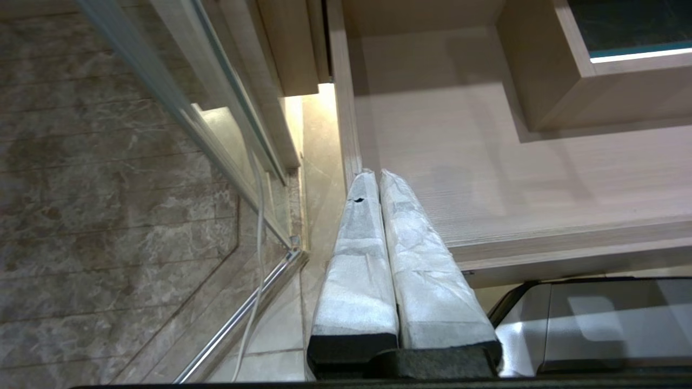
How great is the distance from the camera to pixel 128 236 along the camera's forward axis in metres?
0.686

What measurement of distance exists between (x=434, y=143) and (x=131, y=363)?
24.70 inches

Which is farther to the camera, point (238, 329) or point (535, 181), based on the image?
point (238, 329)

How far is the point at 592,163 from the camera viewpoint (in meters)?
0.473

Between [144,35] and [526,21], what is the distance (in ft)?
1.503

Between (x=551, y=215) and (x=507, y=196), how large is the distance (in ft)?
0.194

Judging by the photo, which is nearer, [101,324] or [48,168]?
[101,324]

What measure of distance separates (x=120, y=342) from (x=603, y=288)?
759 mm

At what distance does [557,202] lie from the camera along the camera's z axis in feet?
1.492

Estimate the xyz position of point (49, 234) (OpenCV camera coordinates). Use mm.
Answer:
(-590, 67, 690)

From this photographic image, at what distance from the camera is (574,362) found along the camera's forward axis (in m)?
0.398

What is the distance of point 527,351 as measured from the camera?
0.405 meters

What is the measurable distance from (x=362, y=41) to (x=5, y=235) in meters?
0.789

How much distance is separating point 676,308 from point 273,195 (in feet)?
1.918

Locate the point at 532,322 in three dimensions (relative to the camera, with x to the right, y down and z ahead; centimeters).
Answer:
(22.7, 14.8, 41.6)

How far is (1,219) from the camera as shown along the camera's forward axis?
706 millimetres

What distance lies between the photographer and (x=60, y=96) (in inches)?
31.98

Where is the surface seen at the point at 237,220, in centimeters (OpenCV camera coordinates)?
(-21.7, 4.1, 70.6)

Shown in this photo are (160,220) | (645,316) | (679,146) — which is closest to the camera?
(645,316)

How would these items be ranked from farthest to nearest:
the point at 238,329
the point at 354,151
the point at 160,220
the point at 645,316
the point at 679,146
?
the point at 160,220, the point at 238,329, the point at 679,146, the point at 645,316, the point at 354,151

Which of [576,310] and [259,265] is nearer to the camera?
[576,310]

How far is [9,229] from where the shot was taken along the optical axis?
2.285ft

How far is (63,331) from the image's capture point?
0.624 m
